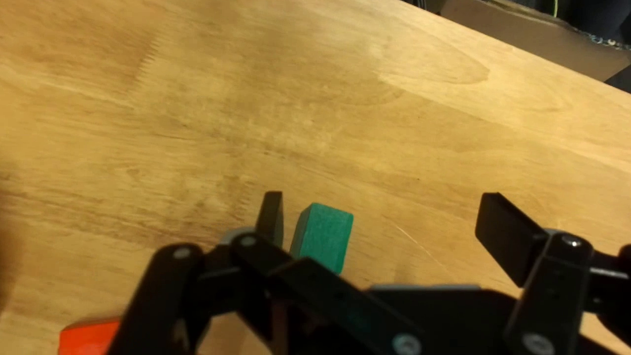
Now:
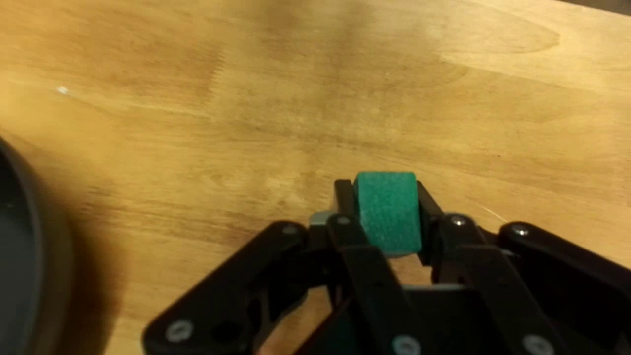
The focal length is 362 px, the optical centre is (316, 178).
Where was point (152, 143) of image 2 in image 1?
[65, 128]
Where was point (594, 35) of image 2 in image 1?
[518, 75]
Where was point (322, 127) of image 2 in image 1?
[252, 132]
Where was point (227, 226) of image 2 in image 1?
[138, 223]
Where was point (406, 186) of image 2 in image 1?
moved
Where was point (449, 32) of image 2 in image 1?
[389, 53]
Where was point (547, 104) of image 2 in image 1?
[469, 135]
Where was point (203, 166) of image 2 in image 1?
[120, 159]
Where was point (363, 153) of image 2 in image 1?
[289, 163]
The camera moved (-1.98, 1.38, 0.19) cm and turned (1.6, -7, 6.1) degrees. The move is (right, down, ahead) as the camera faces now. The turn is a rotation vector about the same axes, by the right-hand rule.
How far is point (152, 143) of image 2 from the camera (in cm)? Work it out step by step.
In image 1: (65, 128)
Lens distortion: small
Without the rotation = (65, 128) rotated by (-1.6, 7, -6.1) degrees = (123, 164)
Disparity in x = 123 − 152 = -29 px
Pixels from centre = 123 − 316 = -193 px
Depth = (focal length × move right − pixels from centre × move ahead) / disparity = (362 × (-1.98) − (-193) × 0.19) / (-29) = (-716.76 − (-36.67)) / (-29) = -680.09 / (-29) = 23.5 cm
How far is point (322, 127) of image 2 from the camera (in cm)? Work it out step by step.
In image 1: (252, 132)
Lens distortion: small
Without the rotation = (252, 132) rotated by (-1.6, 7, -6.1) degrees = (293, 147)
Disparity in x = 293 − 322 = -29 px
Pixels from centre = 293 − 316 = -23 px
Depth = (focal length × move right − pixels from centre × move ahead) / disparity = (362 × (-1.98) − (-23) × 0.19) / (-29) = (-716.76 − (-4.37)) / (-29) = -712.39 / (-29) = 24.6 cm
